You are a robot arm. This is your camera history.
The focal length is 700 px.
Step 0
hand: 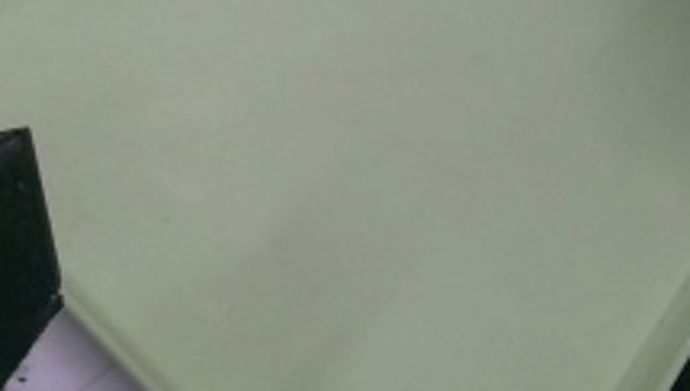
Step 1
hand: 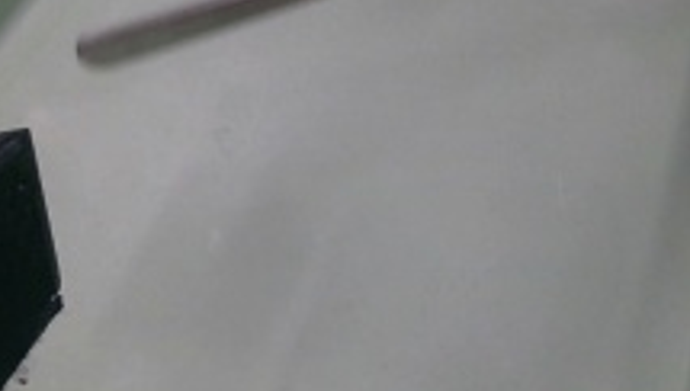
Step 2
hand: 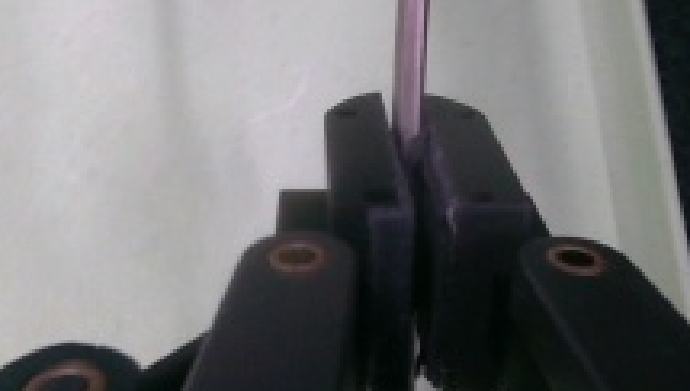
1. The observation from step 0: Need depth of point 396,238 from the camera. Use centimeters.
22.0 centimetres
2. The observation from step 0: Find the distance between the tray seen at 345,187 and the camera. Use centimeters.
22.6 centimetres
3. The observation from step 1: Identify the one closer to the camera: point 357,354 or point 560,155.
Point 357,354
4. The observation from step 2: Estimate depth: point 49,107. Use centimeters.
16.4 centimetres
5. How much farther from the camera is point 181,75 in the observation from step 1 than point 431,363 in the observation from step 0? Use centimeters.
4.2 centimetres
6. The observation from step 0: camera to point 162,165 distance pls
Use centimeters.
21.6 centimetres
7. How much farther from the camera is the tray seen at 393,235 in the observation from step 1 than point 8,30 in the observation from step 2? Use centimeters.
5.7 centimetres
